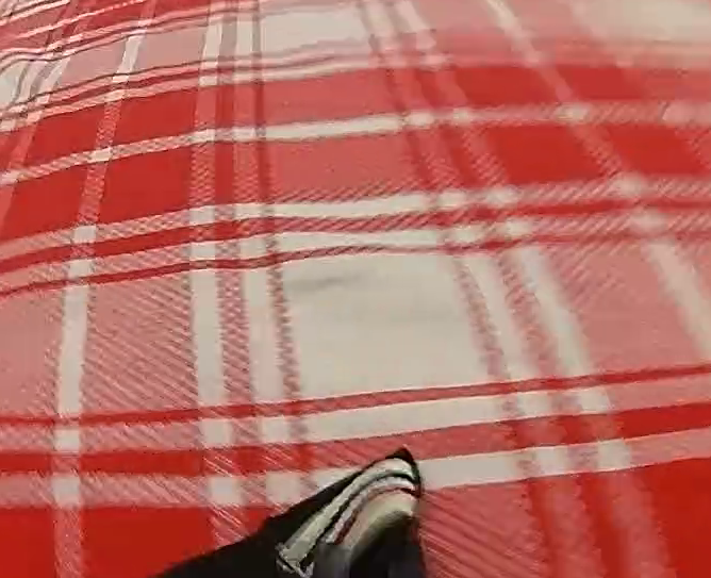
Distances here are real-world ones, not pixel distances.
**Question:** Please compute the straight-line distance between point x=87, y=401 and point x=94, y=39. Roughly is fine. Don't use digits.
**Answer:** Twenty-two centimetres

**Question:** Please report the distance between the lens and point x=399, y=300. Roughly is fine. Don't use digits.
**Answer:** Seventeen centimetres

**Question:** How far does point x=663, y=116 sit from point x=701, y=515? Roughly is fine. Don't use digits.
**Answer:** Fourteen centimetres

